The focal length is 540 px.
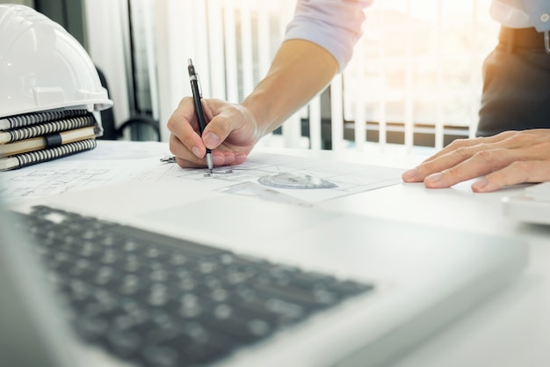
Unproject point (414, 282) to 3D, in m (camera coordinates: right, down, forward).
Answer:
(0.07, 0.05, 0.29)

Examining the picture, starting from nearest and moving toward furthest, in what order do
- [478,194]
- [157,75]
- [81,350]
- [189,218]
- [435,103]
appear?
[81,350] < [189,218] < [478,194] < [435,103] < [157,75]

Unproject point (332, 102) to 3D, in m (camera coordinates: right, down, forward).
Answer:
(0.22, -0.31, 2.08)

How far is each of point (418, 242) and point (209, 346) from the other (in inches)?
7.8

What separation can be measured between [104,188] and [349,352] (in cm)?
44

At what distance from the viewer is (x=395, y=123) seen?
202cm

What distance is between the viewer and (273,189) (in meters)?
0.66

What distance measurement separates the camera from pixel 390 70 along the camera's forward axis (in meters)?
1.88

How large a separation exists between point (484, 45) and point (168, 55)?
1426 millimetres

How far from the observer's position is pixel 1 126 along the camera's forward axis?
0.85 meters

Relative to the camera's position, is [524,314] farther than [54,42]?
No

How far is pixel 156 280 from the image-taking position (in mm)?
281

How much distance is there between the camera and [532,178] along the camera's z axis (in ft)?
2.10

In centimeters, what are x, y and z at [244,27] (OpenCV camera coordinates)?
(-13, -65, 226)

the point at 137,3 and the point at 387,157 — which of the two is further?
the point at 137,3

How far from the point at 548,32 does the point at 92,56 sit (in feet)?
7.63

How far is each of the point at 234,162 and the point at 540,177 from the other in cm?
46

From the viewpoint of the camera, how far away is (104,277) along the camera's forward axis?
288 millimetres

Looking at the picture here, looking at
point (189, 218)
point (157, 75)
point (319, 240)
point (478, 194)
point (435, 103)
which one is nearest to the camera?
point (319, 240)

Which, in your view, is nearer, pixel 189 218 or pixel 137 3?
pixel 189 218

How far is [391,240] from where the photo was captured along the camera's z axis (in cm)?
37

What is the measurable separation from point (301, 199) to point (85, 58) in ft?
2.10

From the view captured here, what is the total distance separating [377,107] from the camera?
197 cm
